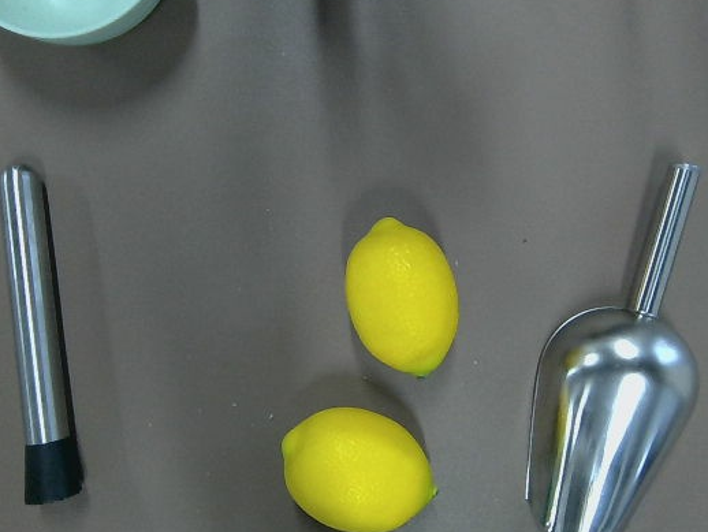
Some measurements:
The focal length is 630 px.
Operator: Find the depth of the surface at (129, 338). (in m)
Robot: 0.407 m.
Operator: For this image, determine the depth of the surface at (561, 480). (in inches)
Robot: Roughly 15.0 in.
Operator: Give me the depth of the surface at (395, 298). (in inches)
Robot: Looks like 13.5 in.
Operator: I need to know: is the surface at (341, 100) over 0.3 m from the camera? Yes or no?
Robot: yes
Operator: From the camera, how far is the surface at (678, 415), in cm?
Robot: Its depth is about 37.2 cm.
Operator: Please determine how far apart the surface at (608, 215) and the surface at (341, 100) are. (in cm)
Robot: ~18.7 cm
